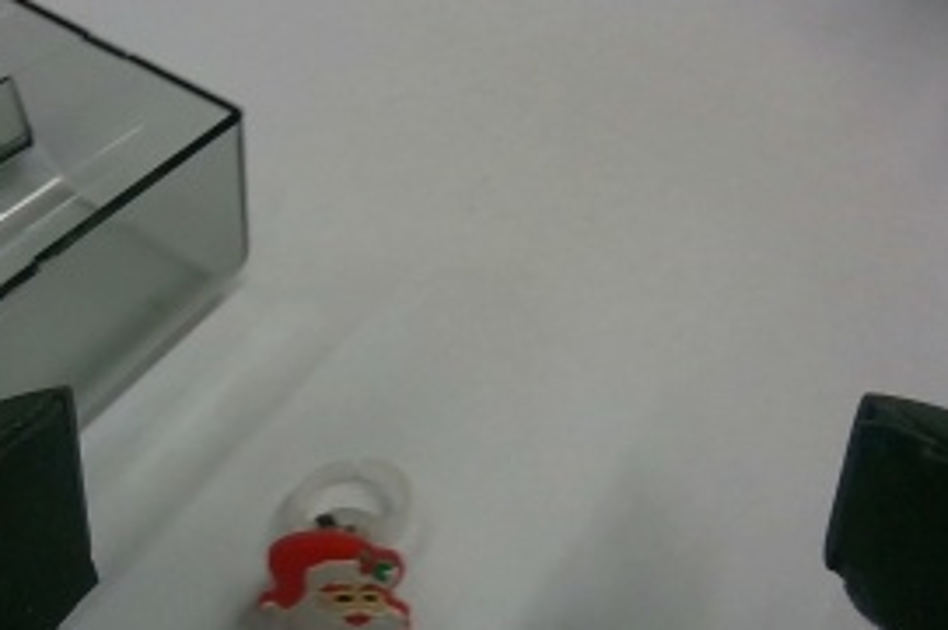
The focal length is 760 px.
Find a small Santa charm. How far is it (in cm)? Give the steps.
Pixel: (337, 572)
Endpoints: (269, 573), (399, 599)
Size in the image = √((399 - 269)² + (599 - 573)²) = 133 px
Actual size ≈ 1.9 cm
Distance from the camera = focal length · actual size / size in the image = 760 · 1.9 / 133 = 10.9 cm
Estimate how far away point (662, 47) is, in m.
0.231
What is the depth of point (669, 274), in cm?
17.7
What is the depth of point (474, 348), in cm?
15.9
